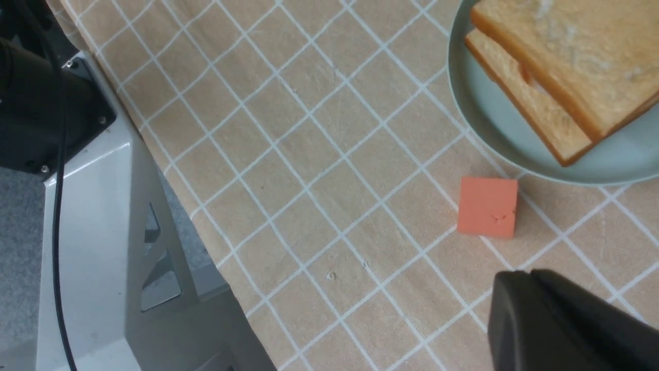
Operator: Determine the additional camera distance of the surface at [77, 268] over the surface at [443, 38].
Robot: 10.9 cm
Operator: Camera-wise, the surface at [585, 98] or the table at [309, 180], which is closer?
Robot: the surface at [585, 98]
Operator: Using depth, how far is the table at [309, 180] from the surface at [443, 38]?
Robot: 15.1 cm
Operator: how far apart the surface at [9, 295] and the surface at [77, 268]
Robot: 109.7 cm
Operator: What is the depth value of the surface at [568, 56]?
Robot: 28.8 cm
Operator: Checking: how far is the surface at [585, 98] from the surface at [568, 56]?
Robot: 2.9 cm
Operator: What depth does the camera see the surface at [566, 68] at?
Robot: 28.7 cm
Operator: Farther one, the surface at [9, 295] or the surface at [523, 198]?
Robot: the surface at [9, 295]
